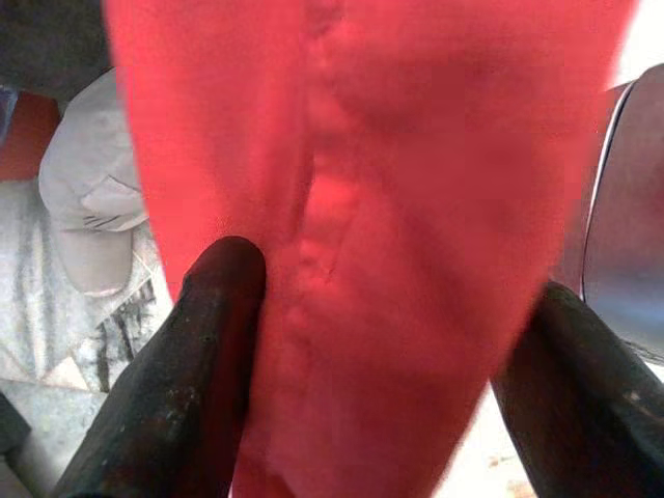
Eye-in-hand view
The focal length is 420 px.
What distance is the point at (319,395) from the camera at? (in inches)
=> The camera is 2.8 inches from the point at (319,395).
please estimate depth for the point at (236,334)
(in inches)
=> About 2.7 inches from the camera.
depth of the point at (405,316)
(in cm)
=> The camera is 6.2 centimetres from the point at (405,316).
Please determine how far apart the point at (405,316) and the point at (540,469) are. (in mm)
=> I'd say 35 millimetres.
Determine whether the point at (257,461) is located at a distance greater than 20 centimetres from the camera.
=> No.
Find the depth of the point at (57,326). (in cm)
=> Its depth is about 68.0 centimetres.
